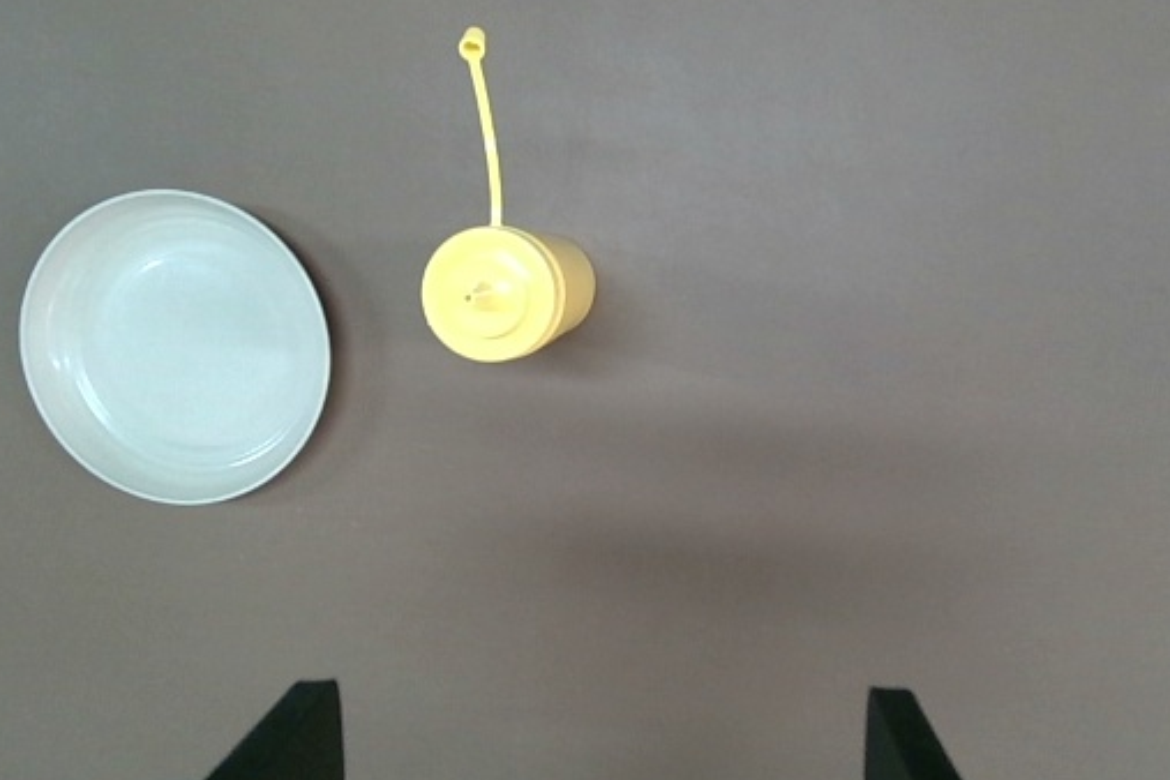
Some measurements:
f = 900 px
- How wide should I open the fingers to get around the cream plate at pixel <174, 345>?
[A] 195 millimetres
[B] 96 millimetres
- A
